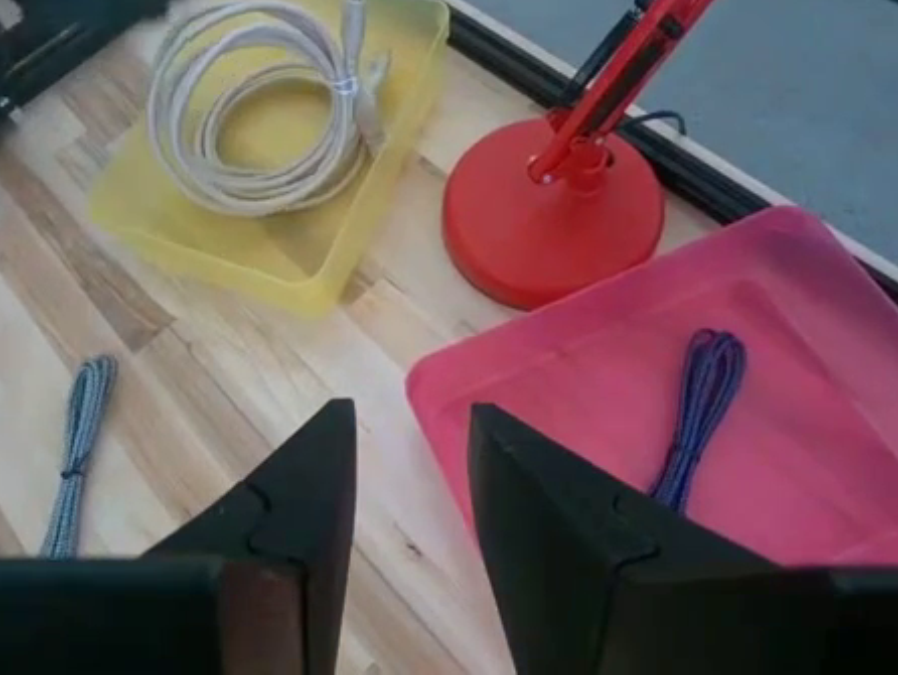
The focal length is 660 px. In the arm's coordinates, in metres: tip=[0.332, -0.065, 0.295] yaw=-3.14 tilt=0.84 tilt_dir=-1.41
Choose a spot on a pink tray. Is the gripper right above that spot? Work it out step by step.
Pink tray: pixel (834, 494)
Where the gripper would land: (465, 585)
Error right in the picture ≈ 0.209 m
Error up in the picture ≈ 0.046 m
Picture right, in the arm's axes = (cos(yaw), sin(yaw)) = (cos(-3.14), sin(-3.14)) = (-1.000, -0.002)
Picture up, in the arm's axes = (-sin(yaw), cos(yaw)) = (0.002, -1.000)
Move = error right × picture right + error up × picture up = 0.209 × (-1.000, -0.002) + 0.046 × (0.002, -1.000) = (-0.209, -0.046) m
Goal = tip + move = (0.332, -0.065) + (-0.209, -0.046) = (0.123, -0.111) m
Distance to move = √((-0.209)² + (-0.046)²) = 0.214 m
Lined up (within 0.02 m)? 0.214 ≥ 0.02, so no
